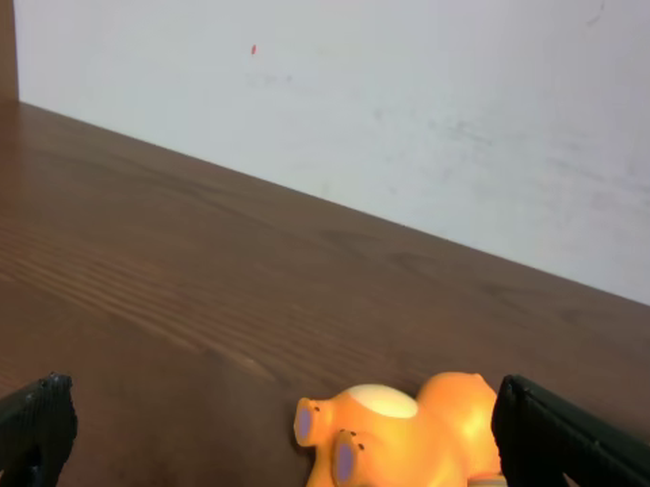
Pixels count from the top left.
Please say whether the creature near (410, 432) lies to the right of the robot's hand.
Yes

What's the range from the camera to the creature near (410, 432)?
I'd say 8.8 inches.

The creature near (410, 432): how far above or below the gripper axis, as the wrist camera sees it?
Nudge it 4.4 inches down.

